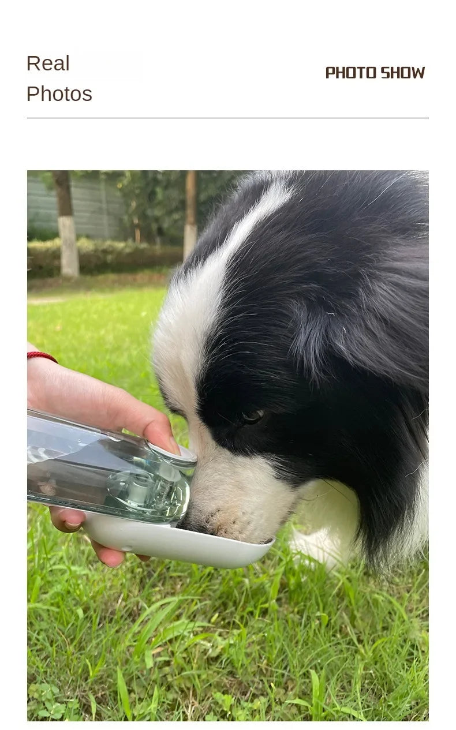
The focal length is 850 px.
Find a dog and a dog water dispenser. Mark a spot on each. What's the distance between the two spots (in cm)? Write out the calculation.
Dog: at (308, 363), depth ≈ 61.1 cm
Dog water dispenser: at (123, 491), depth ≈ 63.4 cm
Difference across the image ≈ 16.6 cm
Depth difference = 63.4 − 61.1 = 2.3 cm
Distance = √(difference across the image² + depth difference²) = √(16.6² + 2.3²) = 16.8 cm
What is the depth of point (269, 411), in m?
0.631
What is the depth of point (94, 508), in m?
0.632
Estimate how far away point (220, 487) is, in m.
0.647
